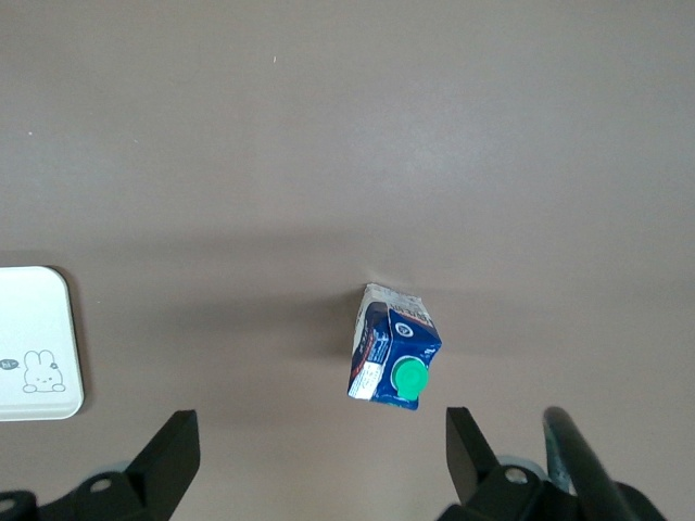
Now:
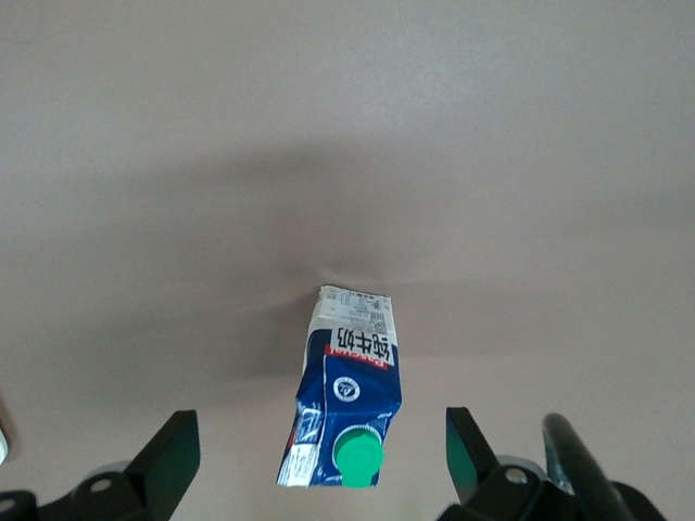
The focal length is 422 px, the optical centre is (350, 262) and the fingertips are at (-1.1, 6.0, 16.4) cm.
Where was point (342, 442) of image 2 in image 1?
[400, 364]
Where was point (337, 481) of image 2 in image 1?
[390, 398]
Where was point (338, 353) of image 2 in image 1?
[395, 311]
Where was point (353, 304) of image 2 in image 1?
[394, 296]
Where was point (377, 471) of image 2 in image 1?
[421, 391]
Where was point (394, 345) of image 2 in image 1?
[430, 319]
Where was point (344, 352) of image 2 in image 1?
[399, 312]
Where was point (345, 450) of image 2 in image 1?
[402, 370]
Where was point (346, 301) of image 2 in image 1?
[389, 293]
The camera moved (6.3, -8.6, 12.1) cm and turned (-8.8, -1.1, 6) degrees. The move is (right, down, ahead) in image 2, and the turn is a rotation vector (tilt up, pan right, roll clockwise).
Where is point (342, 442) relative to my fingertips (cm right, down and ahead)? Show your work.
Same point in image 1: (400, 364)
Lens distortion: small
Corrected for the turn = (400, 364) rotated by (8.8, 1.1, -6) degrees = (414, 292)
Shift in y = 292 - 442 = -150 px
Pixels from centre = 292 - 262 = 30 px
Depth = (focal length * move down - pixels from centre * move ahead) / shift = (422 * (-8.6) - 30 * 12.1) / (-150) = (-3629.2 - 363) / (-150) = -3992.2 / (-150) = 26.6 cm
Right of the camera = (x - centre x) * depth / focal length = (342 - 350) * 26.6 / 422 = -0.5 cm
Down from the camera = (y - centre y) * depth / focal length = (442 - 262) * 26.6 / 422 = 11.3 cm
Offset = (right, down, depth) - fingertips = (-0.5, 11.3, 26.6) - (-1.1, 6.0, 16.4) = (0.6, 5.3, 10.2) cm
If I closed now, would that point be between the fingertips? no
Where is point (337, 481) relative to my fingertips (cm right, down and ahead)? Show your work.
Same point in image 1: (390, 398)
Lens distortion: small
Corrected for the turn = (390, 398) rotated by (8.8, 1.1, -6) degrees = (407, 325)
Shift in y = 325 - 481 = -156 px
Pixels from centre = 325 - 262 = 63 px
Depth = (focal length * move down - pixels from centre * move ahead) / shift = (422 * (-8.6) - 63 * 12.1) / (-156) = (-3629.2 - 762.3) / (-156) = -4391.5 / (-156) = 28.2 cm
Right of the camera ≈ -0.9 cm
Down from the camera ≈ 14.9 cm
Offset = (right, down, depth) - fingertips = (-0.9, 14.9, 28.2) - (-1.1, 6.0, 16.4) = (0.2, 8.9, 11.8) cm
If I closed now, would that point be between the fingertips? no
